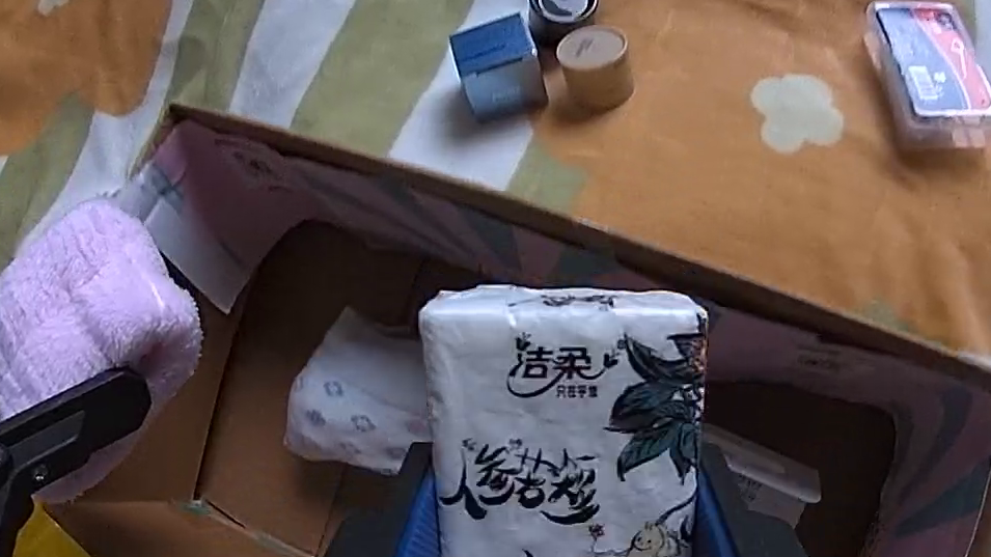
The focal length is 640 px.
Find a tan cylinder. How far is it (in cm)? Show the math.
Location: (597, 66)
Endpoints: (559, 76), (630, 63)
Apparent size = sqrt((630 - 559)^2 + (76 - 63)^2) = 72 px
True size: about 3.0 cm
Depth = focal length * true size / apparent size = 640 * 3.0 / 72 = 26.7 cm
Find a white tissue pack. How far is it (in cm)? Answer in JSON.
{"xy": [566, 455], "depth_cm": 9.9}
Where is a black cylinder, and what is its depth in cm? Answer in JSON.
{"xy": [560, 4], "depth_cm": 27.5}
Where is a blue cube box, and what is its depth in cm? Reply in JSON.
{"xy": [498, 66], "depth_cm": 26.1}
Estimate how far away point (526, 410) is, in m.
0.10
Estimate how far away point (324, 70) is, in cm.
27.6
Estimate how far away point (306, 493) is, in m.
0.25
